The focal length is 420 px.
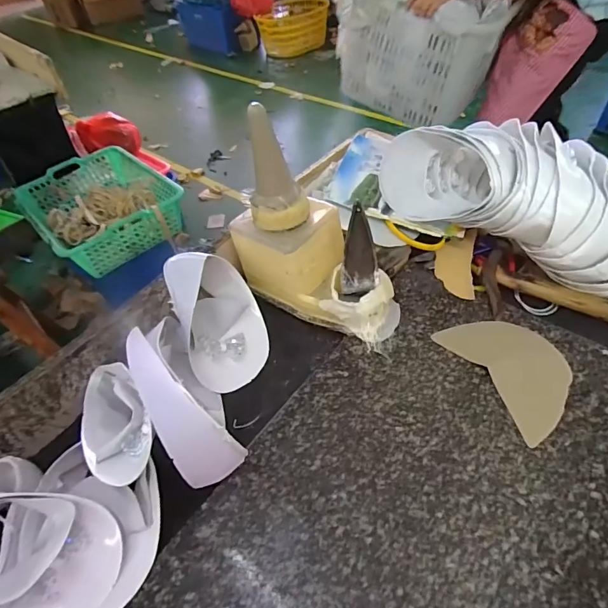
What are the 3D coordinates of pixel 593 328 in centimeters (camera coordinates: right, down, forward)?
(37.1, 3.0, 52.8)

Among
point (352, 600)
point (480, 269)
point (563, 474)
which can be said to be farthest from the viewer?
point (480, 269)

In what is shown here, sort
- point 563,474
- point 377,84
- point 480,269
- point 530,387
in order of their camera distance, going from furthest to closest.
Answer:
1. point 377,84
2. point 480,269
3. point 530,387
4. point 563,474

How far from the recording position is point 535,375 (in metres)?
0.468

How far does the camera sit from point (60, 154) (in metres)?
1.252

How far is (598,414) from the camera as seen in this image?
1.427ft

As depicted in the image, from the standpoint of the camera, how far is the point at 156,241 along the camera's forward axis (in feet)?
3.718

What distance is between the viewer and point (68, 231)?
117.3 centimetres

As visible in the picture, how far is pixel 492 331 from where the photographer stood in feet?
1.657

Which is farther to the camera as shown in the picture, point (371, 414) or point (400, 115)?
point (400, 115)

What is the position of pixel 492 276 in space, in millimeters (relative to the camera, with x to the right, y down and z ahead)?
(249, -37, 546)

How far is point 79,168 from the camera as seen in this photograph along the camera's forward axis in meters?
1.296

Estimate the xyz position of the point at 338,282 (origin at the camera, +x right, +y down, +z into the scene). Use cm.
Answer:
(4.4, -2.8, 52.3)

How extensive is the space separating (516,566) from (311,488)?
0.188 m

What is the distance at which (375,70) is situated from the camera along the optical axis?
45.07 inches

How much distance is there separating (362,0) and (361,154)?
2.301ft

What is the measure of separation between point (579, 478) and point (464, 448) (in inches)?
4.17

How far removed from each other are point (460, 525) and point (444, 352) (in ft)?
0.605

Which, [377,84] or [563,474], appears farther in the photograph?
[377,84]

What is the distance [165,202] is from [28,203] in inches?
15.22

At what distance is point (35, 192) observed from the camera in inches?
46.93

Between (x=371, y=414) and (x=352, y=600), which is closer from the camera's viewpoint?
(x=352, y=600)

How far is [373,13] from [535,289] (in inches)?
35.86
